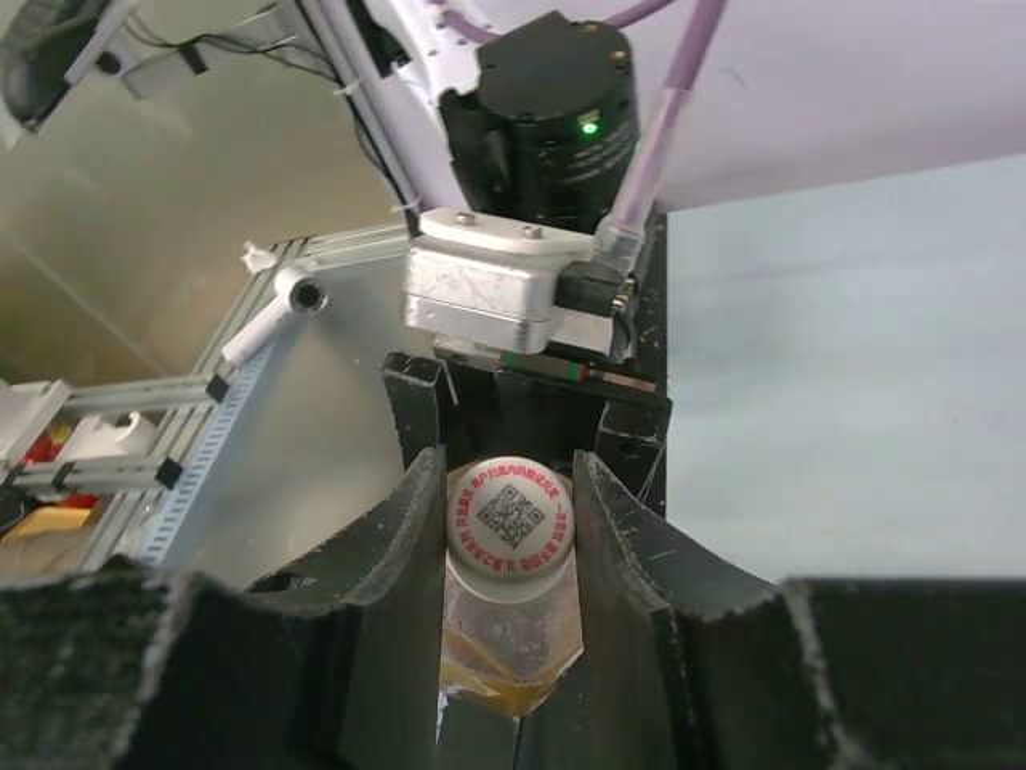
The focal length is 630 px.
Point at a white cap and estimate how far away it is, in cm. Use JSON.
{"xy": [510, 506], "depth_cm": 13.5}
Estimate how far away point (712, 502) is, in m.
0.49
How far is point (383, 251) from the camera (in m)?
0.88
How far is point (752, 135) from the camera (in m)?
0.70
